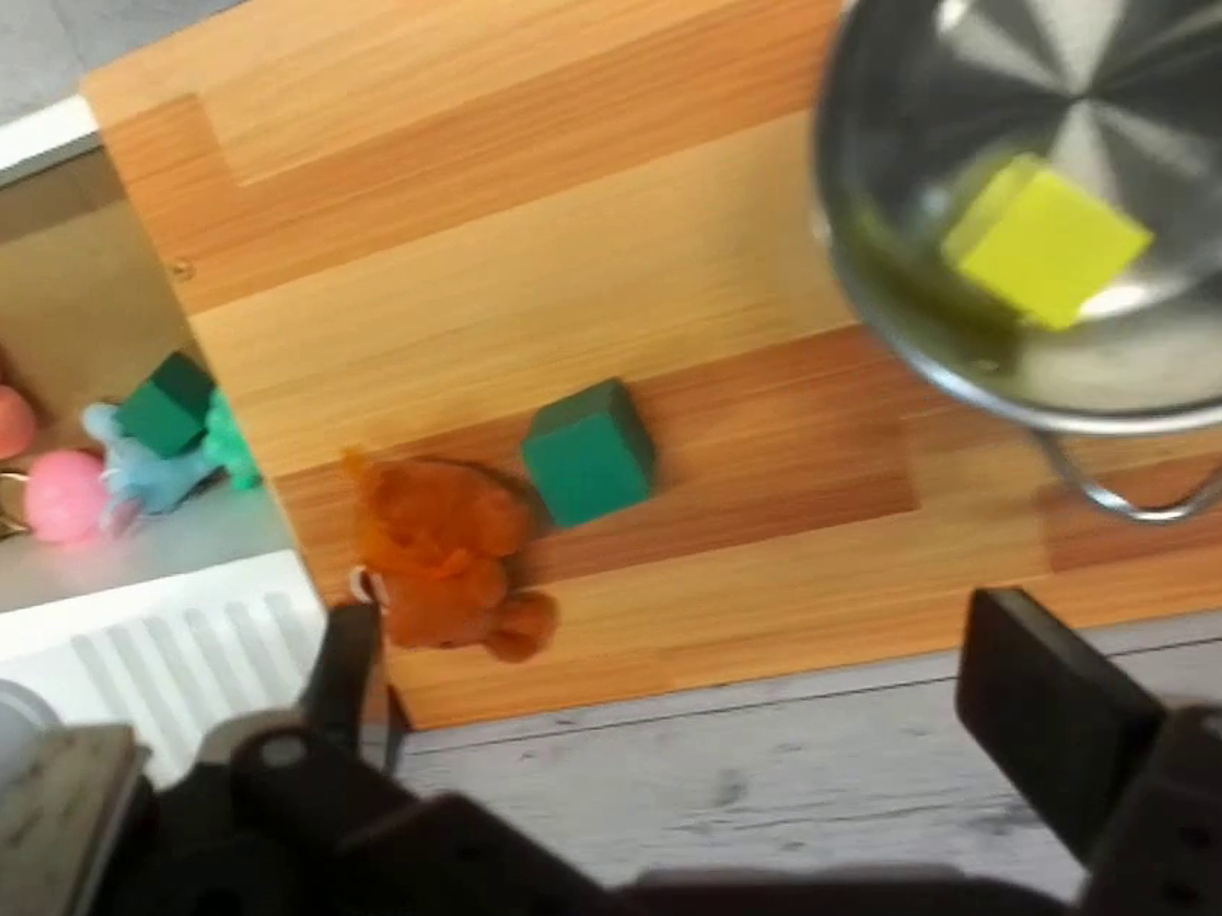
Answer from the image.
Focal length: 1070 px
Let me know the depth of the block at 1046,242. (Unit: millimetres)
about 242 millimetres
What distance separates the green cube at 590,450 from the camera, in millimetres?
about 296 millimetres
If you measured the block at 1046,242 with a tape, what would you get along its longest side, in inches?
about 1.6 inches
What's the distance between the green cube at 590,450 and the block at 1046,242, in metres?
about 0.121 metres
